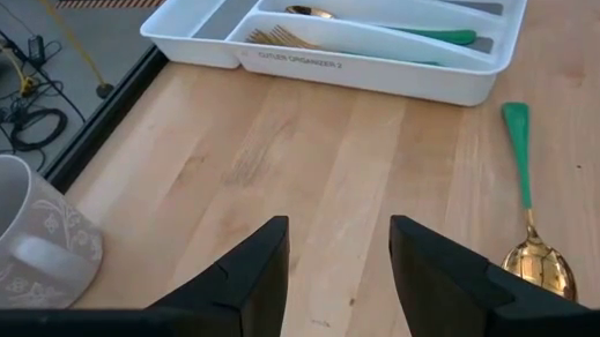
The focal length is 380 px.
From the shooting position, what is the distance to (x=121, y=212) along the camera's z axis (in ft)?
1.10

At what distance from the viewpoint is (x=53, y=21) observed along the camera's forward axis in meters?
2.62

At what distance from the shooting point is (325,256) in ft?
0.88

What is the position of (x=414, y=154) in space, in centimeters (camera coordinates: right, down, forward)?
(9.3, -1.2, 30.3)

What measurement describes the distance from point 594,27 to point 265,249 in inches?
16.36

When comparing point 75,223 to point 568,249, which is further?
point 75,223

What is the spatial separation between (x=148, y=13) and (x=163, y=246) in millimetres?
2496

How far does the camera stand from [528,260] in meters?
0.23

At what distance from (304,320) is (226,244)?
8.7 cm

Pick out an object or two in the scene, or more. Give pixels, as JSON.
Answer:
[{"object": "fork", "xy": [283, 38]}]

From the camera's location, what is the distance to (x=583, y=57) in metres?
0.33

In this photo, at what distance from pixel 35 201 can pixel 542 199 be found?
344mm

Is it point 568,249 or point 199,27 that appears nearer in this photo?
point 568,249

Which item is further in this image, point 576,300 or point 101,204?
point 101,204

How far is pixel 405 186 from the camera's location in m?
0.29

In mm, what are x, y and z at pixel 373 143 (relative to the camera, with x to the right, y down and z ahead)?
(63, -21, 319)

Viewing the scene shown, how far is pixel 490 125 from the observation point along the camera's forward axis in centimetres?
30.3

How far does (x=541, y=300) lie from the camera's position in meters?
0.06
